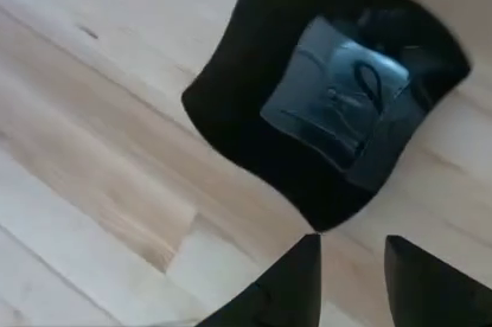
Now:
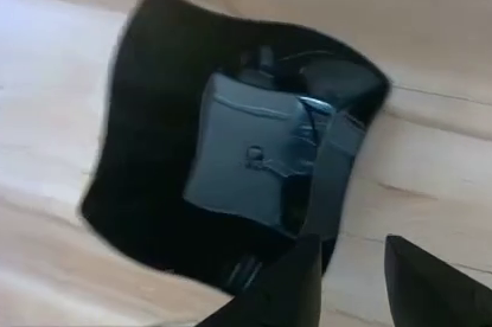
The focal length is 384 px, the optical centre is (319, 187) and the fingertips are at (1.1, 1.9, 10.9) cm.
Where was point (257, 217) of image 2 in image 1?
[316, 146]
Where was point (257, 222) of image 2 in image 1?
[315, 150]
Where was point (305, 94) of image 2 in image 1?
[389, 56]
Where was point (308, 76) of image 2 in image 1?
[398, 42]
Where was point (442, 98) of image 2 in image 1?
out of view
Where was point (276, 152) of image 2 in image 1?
[348, 97]
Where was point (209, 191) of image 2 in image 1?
[282, 113]
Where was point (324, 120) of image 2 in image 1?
[398, 83]
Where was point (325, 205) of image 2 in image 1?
[377, 154]
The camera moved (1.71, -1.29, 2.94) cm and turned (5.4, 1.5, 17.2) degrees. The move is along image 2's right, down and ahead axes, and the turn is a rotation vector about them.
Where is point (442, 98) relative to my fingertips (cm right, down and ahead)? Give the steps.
In image 1: out of view, so can't triangulate
Depth by eye ≈ 14.0 cm
Right of the camera = (x − centre x) × depth ÷ focal length = (442 − 319) × 14.0 ÷ 384 = 4.5 cm
Down from the camera = (y − centre y) × depth ÷ focal length = (98 − 187) × 14.0 ÷ 384 = -3.2 cm
From the fingertips = (right, down, depth) − fingertips = (4.5, -3.2, 14.0) − (1.1, 1.9, 10.9) = (3.4, -5.1, 3.1) cm
Is that point where the fingertips would close? no
